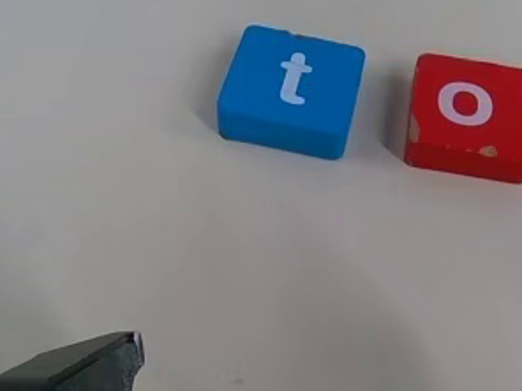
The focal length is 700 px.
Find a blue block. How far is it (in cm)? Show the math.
Location: (291, 85)
Endpoints: (226, 78), (352, 105)
Size in the image = sqrt((352 - 226)^2 + (105 - 78)^2) = 129 px
Actual size ≈ 3.1 cm
Distance from the camera = focal length * actual size / size in the image = 700 * 3.1 / 129 = 16.8 cm
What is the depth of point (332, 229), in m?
0.162
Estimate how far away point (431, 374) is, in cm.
14.6
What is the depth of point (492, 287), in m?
0.158
